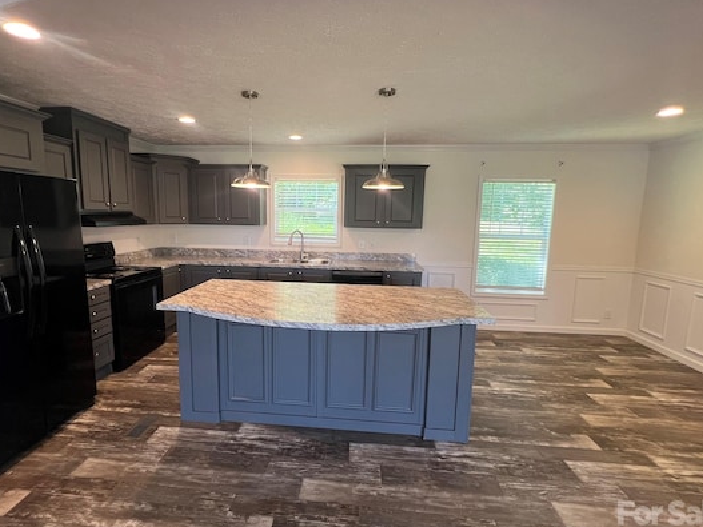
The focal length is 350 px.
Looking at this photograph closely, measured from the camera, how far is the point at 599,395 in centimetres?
334

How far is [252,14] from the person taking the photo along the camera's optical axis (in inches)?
61.8

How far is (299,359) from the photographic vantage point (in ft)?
8.47

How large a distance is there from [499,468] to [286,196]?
13.3 feet

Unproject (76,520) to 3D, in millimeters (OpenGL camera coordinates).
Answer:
(-1429, -1331, -1734)

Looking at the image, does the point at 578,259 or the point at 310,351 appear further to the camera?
the point at 578,259

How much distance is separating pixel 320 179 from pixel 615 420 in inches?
160

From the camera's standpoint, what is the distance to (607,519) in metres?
2.00

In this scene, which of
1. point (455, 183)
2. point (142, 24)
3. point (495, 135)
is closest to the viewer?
point (142, 24)

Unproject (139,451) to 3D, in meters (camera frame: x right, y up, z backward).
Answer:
(-1.43, -1.26, -2.27)

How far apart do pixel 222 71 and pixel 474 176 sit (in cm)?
366

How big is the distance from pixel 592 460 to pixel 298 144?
4438 millimetres

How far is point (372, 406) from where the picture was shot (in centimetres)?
261

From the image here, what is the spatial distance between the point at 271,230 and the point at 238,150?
1243mm

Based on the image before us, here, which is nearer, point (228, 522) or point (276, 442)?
point (228, 522)

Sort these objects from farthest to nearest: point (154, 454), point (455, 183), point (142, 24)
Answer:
point (455, 183)
point (154, 454)
point (142, 24)

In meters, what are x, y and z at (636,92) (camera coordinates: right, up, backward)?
(2.08, 1.26, -2.71)

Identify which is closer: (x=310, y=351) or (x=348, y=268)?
(x=310, y=351)

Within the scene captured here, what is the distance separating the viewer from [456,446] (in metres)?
2.55

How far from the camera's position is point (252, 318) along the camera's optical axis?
2171 millimetres

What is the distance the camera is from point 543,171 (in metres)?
4.82

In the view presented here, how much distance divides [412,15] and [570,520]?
2.69 m

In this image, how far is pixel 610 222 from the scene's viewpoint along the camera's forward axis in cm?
486
